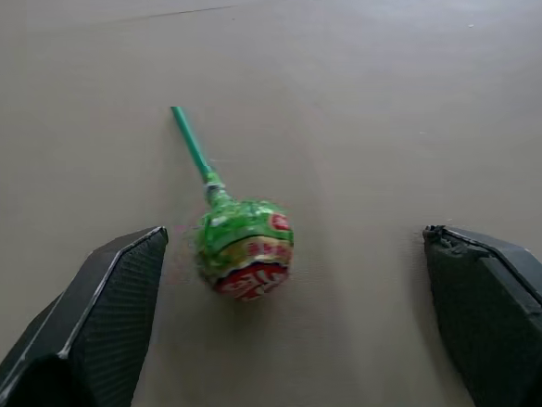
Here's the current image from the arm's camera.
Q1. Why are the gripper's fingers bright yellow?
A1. They aren't yellow; the gripper's fingers are black.

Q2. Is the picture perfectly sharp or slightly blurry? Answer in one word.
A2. Blurry

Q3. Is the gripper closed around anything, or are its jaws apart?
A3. The gripper is open, with its jaws apart and nothing held between them.

Q4. Work out how far the green-wrapped lollipop at pixel 243,250 is from the camera's viewpoint. No need to be exact. Answer in a sentence.
A4. I'd estimate 9 cm.

